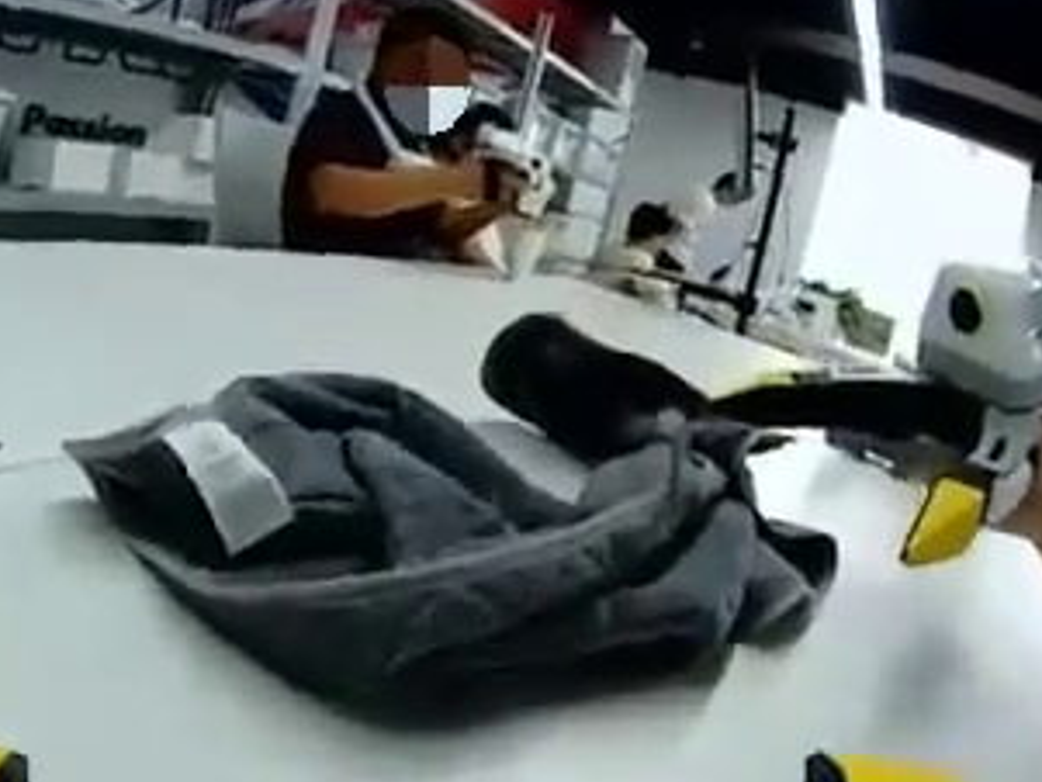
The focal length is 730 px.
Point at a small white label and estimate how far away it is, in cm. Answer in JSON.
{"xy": [244, 499], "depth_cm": 26.0}
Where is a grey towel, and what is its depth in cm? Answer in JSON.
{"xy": [330, 517], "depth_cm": 28.1}
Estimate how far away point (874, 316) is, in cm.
394.1
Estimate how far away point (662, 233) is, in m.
3.513
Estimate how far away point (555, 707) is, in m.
0.235
